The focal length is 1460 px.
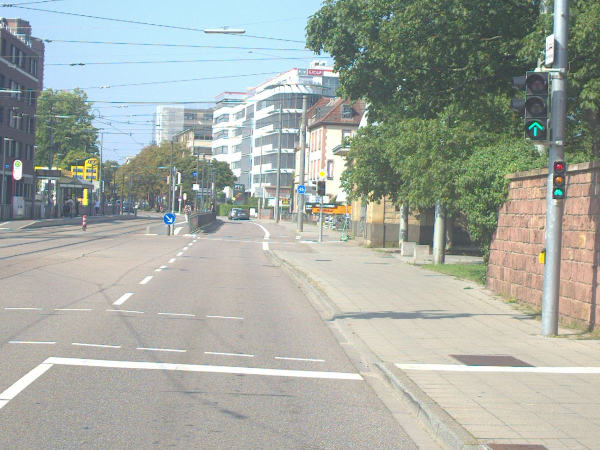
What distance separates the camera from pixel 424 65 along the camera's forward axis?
28565mm

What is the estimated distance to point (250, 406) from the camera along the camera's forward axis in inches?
439

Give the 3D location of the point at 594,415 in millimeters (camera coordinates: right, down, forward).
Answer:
(2084, 1338, 10412)

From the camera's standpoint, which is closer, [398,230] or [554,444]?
[554,444]

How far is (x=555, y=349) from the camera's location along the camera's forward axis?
16124mm

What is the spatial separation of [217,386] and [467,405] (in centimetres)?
240

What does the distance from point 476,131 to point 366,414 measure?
30692mm

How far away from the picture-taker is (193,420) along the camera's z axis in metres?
10.2

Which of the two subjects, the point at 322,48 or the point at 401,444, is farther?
the point at 322,48

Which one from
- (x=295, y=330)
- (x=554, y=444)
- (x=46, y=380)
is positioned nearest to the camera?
(x=554, y=444)

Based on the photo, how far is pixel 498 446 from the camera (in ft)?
29.4

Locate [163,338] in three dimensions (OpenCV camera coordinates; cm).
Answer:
(-150, 124, 1611)

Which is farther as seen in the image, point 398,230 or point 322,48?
point 398,230

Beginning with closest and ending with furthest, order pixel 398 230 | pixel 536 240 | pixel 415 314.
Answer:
pixel 415 314 < pixel 536 240 < pixel 398 230

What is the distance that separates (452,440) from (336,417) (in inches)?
55.5

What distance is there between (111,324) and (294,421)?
24.6 feet

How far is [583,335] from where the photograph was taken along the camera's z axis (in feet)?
59.4

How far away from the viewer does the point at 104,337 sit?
52.0 ft

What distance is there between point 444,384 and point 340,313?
974cm

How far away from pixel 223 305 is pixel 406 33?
8495mm

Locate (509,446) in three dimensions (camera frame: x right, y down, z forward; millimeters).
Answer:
(1271, 1340, 8918)

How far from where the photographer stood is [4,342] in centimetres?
1510

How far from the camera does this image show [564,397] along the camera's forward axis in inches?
455
